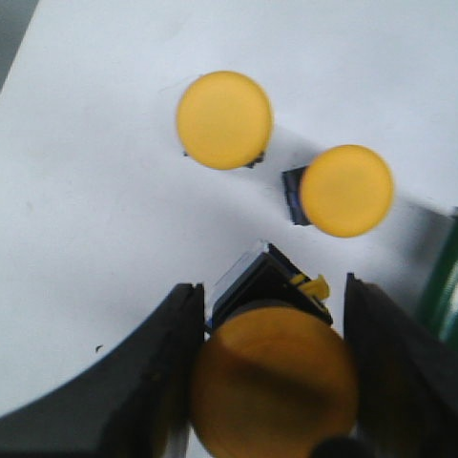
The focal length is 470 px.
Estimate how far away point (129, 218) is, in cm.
25.2
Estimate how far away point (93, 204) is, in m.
0.250
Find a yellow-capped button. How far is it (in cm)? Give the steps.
Pixel: (224, 114)
Edges: (215, 73), (234, 167)
Apparent size = √((234 - 215)² + (167 - 73)²) = 96 px
True size ≈ 3.6 cm
Distance = focal length × true size / apparent size = 470 × 3.6 / 96 = 17.6 cm
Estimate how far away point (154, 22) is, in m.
0.245
